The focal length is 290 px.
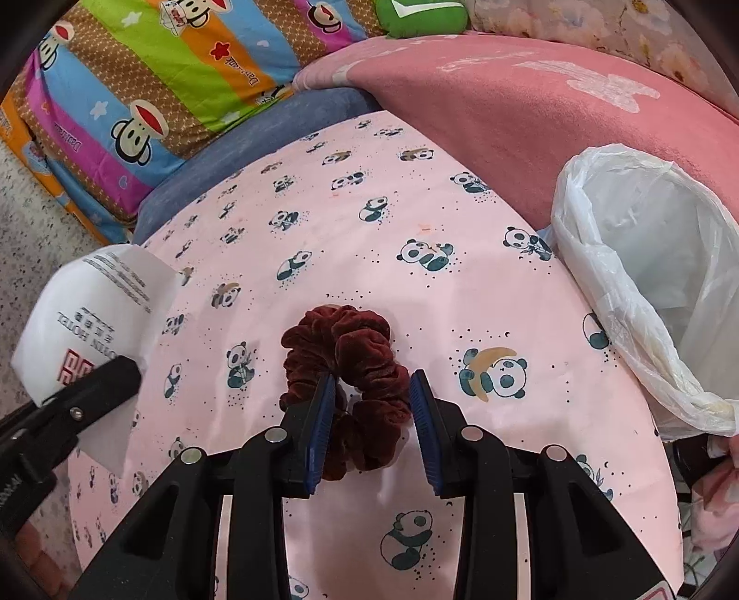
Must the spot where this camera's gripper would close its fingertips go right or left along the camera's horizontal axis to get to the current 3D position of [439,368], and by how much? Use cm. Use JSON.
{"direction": "right", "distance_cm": 3.3}

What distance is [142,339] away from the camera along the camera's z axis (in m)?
0.099

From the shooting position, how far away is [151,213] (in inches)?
20.47

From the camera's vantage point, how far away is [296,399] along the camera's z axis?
134 mm

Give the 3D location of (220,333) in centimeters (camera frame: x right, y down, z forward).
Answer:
(-12.2, 1.8, 20.7)

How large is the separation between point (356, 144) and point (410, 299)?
0.252 metres

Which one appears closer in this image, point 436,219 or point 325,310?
point 325,310

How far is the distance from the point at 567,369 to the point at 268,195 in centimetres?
33.6

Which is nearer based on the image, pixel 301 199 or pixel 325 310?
pixel 325 310

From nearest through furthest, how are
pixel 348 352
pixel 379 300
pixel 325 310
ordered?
pixel 348 352
pixel 325 310
pixel 379 300

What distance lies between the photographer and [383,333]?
0.148 m

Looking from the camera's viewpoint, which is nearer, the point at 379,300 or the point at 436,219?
the point at 379,300

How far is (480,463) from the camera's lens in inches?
2.50

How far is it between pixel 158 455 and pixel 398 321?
22.1 centimetres

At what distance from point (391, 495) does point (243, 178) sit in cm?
43.9

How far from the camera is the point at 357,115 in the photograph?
1.960ft

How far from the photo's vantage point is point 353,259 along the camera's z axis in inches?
7.93

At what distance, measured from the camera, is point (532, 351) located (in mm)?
129

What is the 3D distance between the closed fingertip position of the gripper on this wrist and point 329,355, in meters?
0.030

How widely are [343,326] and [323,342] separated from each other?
0.56 inches

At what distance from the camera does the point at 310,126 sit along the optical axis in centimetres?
56.1

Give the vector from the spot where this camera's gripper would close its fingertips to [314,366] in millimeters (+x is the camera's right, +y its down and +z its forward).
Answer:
(-30, -8, 12)

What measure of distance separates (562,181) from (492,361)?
143 mm

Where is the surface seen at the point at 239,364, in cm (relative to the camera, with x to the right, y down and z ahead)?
(-9.3, 3.8, 18.5)

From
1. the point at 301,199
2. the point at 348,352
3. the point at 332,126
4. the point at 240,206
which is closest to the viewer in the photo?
the point at 348,352

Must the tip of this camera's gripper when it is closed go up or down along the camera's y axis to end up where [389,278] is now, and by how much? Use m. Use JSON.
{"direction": "up", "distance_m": 0.058}

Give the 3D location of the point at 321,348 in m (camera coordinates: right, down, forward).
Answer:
(-0.025, 0.019, 0.145)
